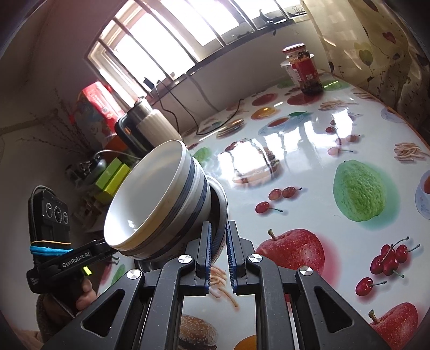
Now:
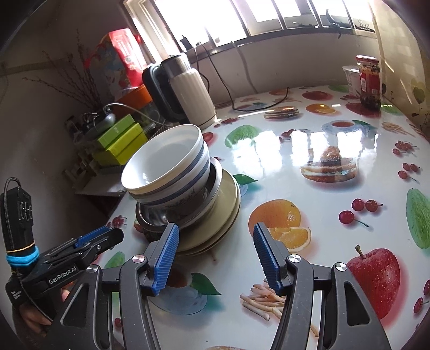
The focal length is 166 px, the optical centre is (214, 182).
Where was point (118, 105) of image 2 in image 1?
[105, 152]
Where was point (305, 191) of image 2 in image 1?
[232, 194]
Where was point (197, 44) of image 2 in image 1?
[158, 81]
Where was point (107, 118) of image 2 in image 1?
[99, 164]
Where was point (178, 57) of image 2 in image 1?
[140, 104]
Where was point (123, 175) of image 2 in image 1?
[110, 208]
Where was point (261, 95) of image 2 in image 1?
[220, 113]
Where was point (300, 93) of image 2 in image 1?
[250, 102]
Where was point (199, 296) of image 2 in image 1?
hidden
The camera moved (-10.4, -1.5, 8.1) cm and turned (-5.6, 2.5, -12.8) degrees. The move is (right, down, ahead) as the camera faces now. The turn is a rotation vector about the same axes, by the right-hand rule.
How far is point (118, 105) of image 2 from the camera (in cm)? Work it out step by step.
Same point in image 1: (105, 152)
Lens distortion: too large to triangulate
Depth by eye ≈ 50.2 cm
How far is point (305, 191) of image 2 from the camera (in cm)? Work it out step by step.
Same point in image 1: (232, 194)
Lens distortion: too large to triangulate
Depth by eye ≈ 19.5 cm
